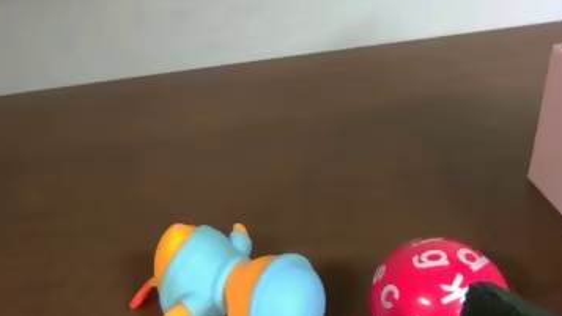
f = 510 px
**Question:** If the duck toy is going to bump into the red ball by moving sideways, it has to move which way in the picture, left or right?
a) left b) right
**Answer:** b

**Question:** To push the red ball closer to the duck toy, which way in the camera image should the gripper shove it, left or right?
a) right b) left
**Answer:** b

